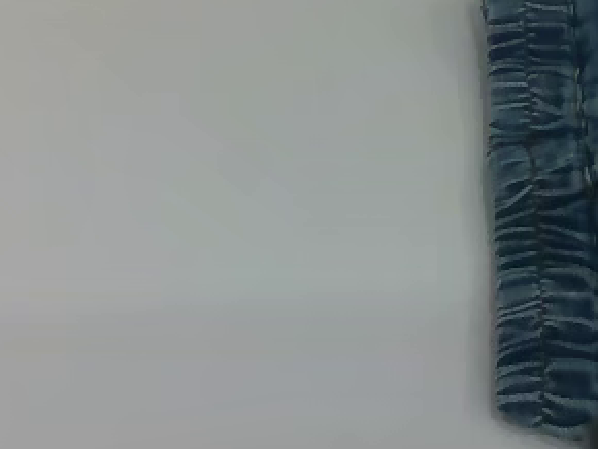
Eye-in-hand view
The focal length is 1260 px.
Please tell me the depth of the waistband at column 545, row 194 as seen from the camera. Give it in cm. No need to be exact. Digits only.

51

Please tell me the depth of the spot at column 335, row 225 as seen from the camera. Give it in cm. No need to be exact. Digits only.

54

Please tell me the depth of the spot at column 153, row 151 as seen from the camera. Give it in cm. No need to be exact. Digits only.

56

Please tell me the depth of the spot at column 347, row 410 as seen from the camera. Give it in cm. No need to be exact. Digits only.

49

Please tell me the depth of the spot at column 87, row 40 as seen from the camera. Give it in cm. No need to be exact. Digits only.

60

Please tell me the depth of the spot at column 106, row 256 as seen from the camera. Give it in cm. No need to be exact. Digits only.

53

